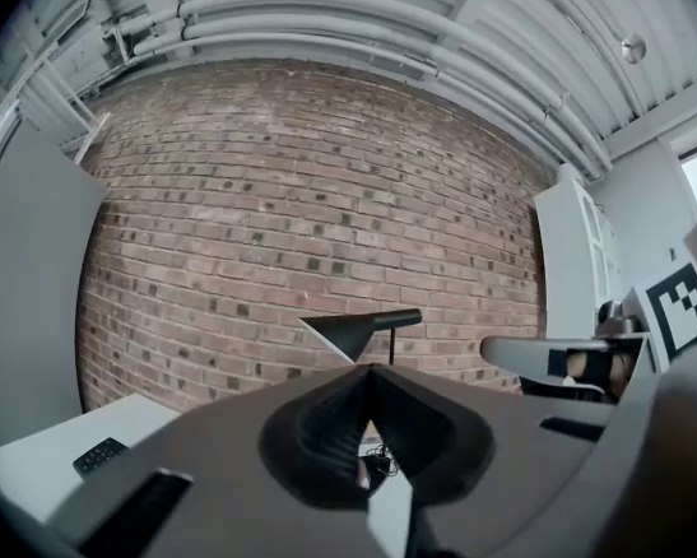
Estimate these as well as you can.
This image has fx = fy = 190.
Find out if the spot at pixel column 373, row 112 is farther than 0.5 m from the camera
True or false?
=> true
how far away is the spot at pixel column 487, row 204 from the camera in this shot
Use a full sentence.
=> The image puts the spot at pixel column 487, row 204 at a depth of 0.78 m.
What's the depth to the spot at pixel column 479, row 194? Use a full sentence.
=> The spot at pixel column 479, row 194 is at a depth of 0.78 m.
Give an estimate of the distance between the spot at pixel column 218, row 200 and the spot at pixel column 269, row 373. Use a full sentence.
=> distance from the spot at pixel column 218, row 200 to the spot at pixel column 269, row 373 is roughly 0.60 m
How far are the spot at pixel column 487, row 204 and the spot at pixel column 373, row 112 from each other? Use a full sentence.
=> The Euclidean distance from the spot at pixel column 487, row 204 to the spot at pixel column 373, row 112 measures 0.72 m.
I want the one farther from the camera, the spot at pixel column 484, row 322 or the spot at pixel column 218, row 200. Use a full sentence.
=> For the spot at pixel column 484, row 322 versus the spot at pixel column 218, row 200, the deeper object is the spot at pixel column 484, row 322.
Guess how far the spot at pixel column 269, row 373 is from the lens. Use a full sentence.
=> The spot at pixel column 269, row 373 appears at a camera distance of 0.54 m.
